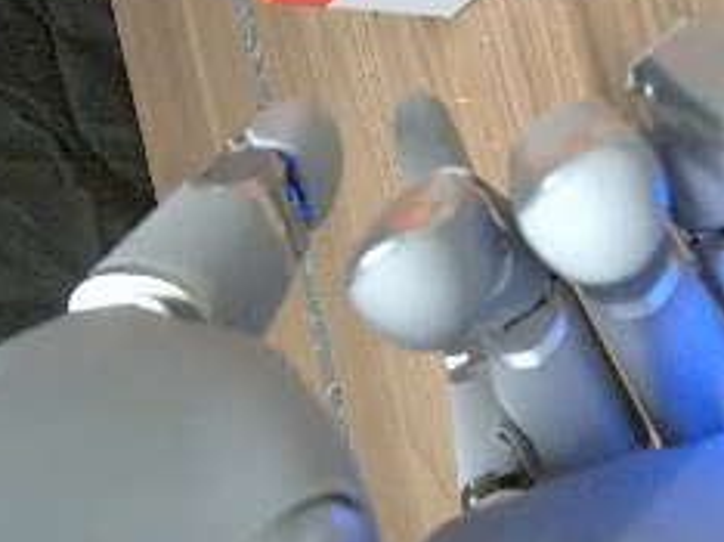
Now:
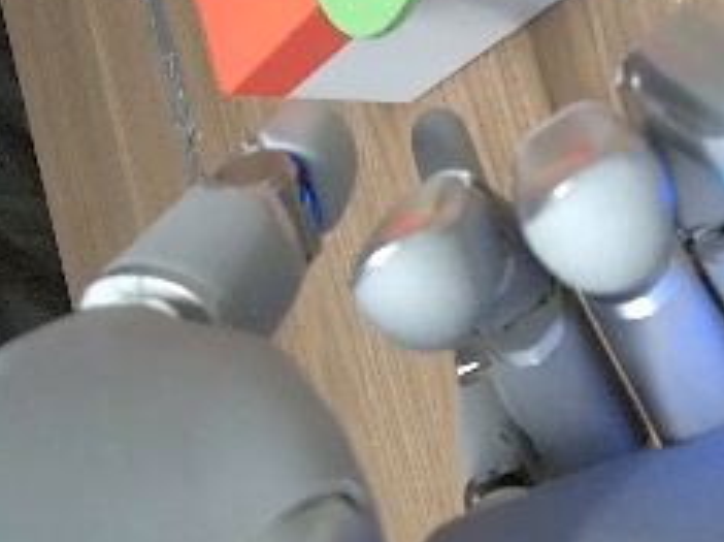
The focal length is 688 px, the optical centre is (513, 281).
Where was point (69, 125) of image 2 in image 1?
[157, 57]
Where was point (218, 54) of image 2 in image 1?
out of view
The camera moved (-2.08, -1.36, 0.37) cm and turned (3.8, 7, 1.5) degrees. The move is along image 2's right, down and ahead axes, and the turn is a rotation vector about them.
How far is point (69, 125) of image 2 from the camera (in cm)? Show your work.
Match in image 1: (157, 57)
Lens distortion: small, but non-square pixels can throw off triangulation
Depth ~ 52.5 cm
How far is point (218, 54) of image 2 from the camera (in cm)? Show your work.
Match in image 1: out of view, so can't triangulate
Depth ~ 22.3 cm
